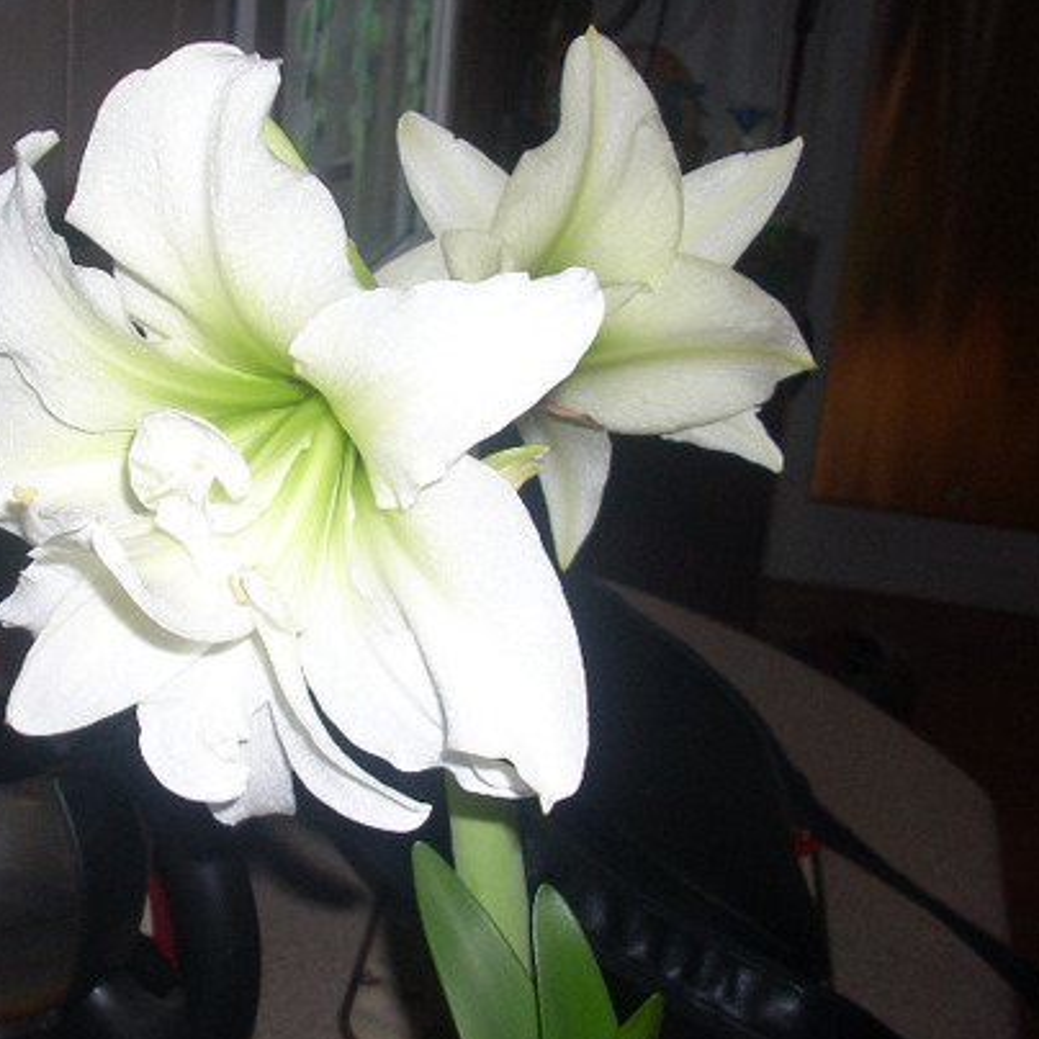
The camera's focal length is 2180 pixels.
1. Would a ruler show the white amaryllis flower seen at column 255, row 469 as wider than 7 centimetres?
yes
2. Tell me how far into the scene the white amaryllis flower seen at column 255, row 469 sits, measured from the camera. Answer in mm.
I'd estimate 547 millimetres.
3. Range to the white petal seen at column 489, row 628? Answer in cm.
It's about 50.8 centimetres away.
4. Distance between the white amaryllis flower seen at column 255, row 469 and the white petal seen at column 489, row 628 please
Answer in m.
About 0.077 metres apart.
